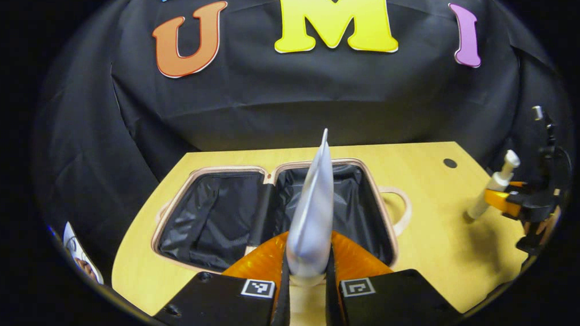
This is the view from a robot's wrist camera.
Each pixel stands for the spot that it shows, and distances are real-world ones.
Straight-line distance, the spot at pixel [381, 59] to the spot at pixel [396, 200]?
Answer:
43.3 cm
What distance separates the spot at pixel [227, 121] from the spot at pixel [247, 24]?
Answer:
35.4 cm
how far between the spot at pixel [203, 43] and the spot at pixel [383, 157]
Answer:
69.1 cm
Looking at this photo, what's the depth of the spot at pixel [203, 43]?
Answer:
38.7 cm
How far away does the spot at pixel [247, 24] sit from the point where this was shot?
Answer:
35.3 cm
